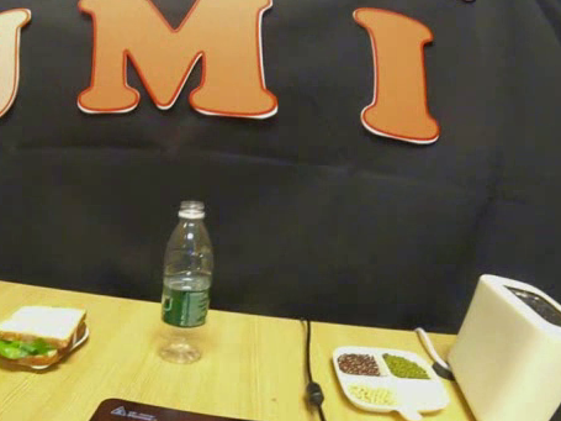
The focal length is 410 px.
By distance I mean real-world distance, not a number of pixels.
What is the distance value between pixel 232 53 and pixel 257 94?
0.095 m

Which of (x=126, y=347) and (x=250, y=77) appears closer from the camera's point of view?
(x=126, y=347)

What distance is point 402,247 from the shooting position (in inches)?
29.50

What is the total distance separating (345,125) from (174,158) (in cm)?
32.3

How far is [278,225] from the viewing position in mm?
733

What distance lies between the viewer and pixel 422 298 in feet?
2.501

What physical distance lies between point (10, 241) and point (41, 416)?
20.97 inches

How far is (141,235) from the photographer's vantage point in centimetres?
70.8

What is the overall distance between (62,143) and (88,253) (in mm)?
256

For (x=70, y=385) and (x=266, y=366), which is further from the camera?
(x=266, y=366)

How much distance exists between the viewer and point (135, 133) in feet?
2.237

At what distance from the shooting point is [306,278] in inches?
29.45

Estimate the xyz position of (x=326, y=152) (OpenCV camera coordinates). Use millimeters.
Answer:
(89, -119, 721)

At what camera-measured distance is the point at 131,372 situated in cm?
42.5

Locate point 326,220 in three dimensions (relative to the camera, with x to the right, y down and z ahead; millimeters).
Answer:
(86, 18, 738)

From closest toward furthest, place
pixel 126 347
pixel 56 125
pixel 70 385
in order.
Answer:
1. pixel 70 385
2. pixel 126 347
3. pixel 56 125

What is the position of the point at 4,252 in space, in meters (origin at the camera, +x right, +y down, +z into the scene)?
(-0.574, 0.086, 0.682)

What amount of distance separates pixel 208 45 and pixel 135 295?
56.8cm

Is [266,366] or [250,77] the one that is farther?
[250,77]

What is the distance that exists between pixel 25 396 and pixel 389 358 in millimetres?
486

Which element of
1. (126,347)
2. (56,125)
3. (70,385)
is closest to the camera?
(70,385)

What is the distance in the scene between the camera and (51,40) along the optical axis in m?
0.635

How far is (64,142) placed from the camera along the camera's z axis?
66.9 cm
